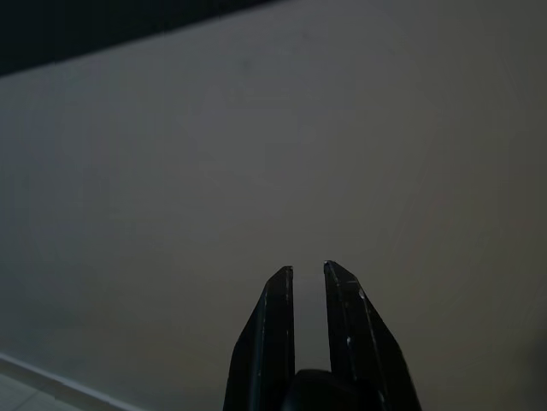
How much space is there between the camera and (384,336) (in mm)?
78

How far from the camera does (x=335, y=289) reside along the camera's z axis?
9.1 centimetres

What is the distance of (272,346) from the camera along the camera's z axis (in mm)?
72

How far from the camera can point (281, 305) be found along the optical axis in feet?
0.276

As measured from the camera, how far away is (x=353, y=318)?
0.081 metres
